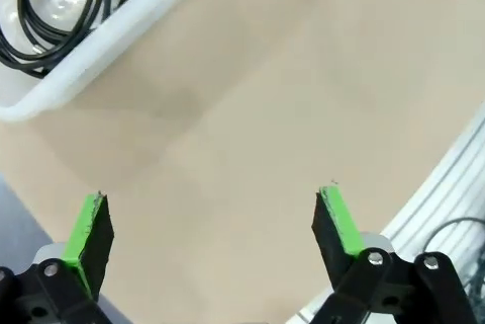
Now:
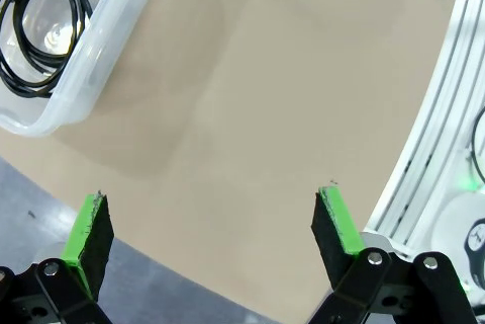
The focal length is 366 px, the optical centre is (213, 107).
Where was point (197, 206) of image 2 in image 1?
[146, 240]
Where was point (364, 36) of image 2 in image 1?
[371, 132]
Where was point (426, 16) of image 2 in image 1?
[435, 133]
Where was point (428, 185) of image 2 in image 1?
hidden
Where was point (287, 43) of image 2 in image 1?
[296, 111]
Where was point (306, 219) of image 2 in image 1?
[249, 288]
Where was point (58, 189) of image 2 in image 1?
[6, 169]
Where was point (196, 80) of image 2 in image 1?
[190, 114]
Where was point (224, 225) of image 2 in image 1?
[167, 268]
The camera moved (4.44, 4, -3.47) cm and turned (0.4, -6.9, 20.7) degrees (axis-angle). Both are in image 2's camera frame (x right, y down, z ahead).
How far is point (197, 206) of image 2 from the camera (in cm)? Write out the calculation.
Match in image 1: (146, 240)
Lens distortion: too large to triangulate
Estimated depth ≈ 39.8 cm
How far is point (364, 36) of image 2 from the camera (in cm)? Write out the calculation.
Match in image 1: (371, 132)
Lens distortion: too large to triangulate
Estimated depth ≈ 39.1 cm
